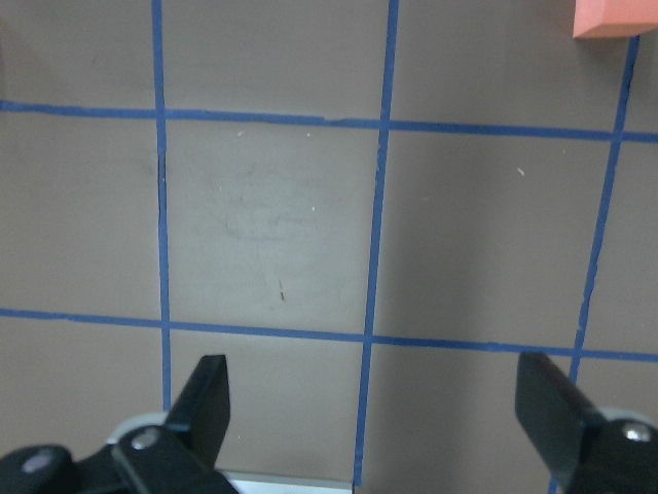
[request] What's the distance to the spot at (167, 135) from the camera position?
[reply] 20 in
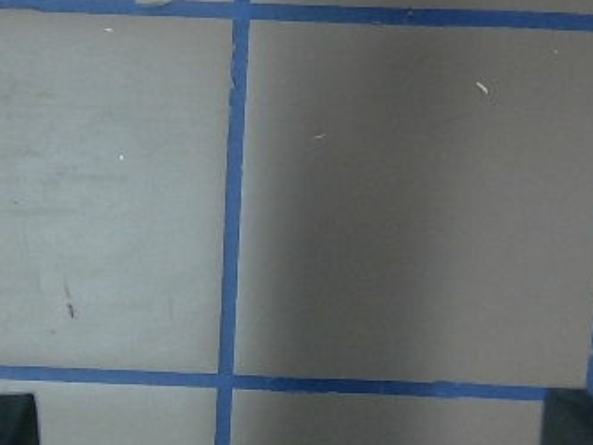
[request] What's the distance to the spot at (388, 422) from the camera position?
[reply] 22 in
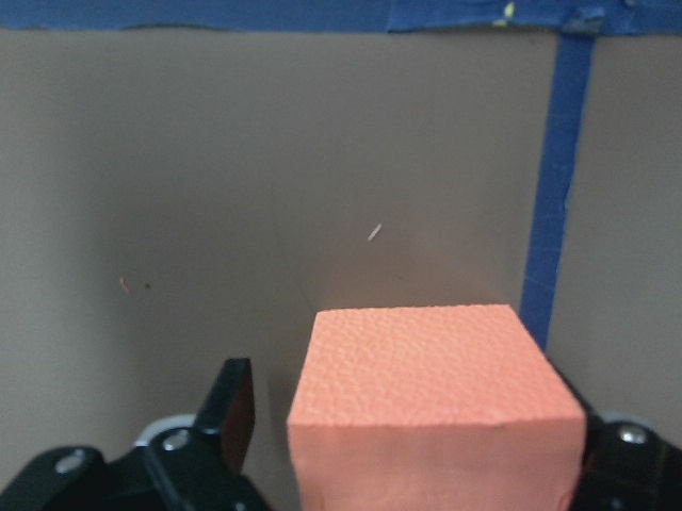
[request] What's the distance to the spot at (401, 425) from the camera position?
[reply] 4 in
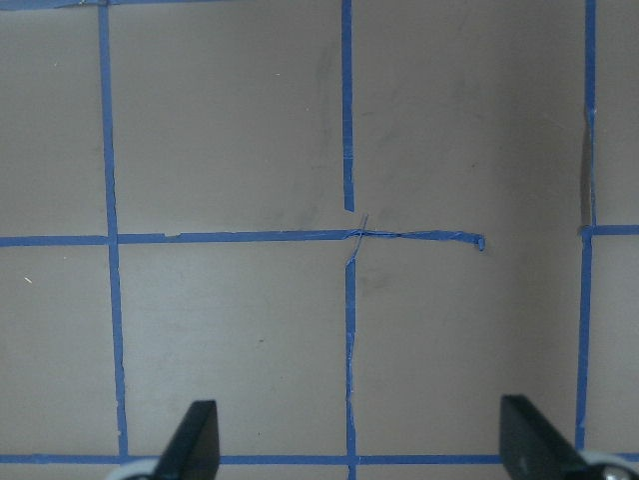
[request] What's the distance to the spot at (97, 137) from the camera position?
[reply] 19 in
